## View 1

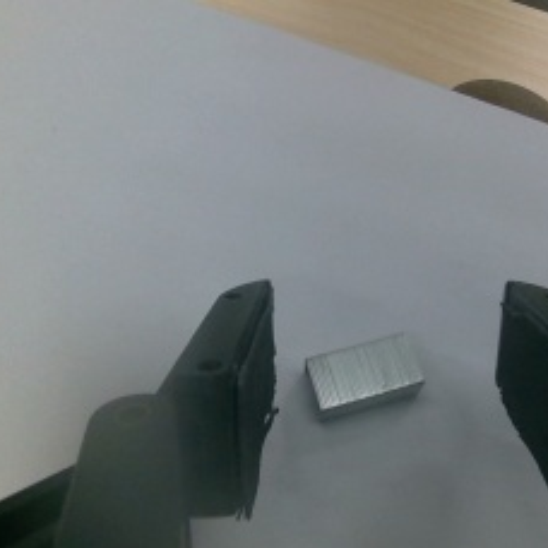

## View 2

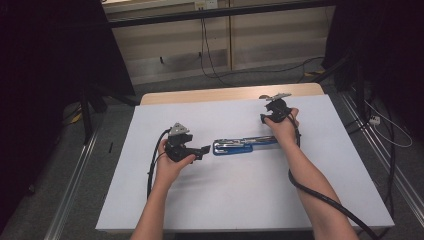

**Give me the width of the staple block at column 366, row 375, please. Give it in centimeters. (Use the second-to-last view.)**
1.4 cm.

